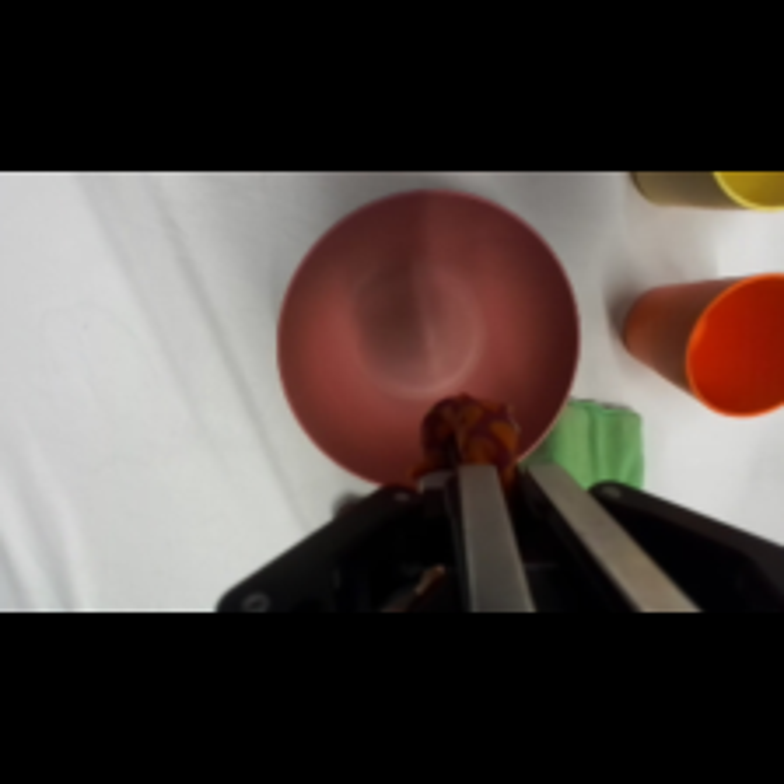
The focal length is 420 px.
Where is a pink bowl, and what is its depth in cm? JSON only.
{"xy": [411, 302], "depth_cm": 29.5}
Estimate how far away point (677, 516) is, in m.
0.095
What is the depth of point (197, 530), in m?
0.341
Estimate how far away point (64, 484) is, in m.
0.326
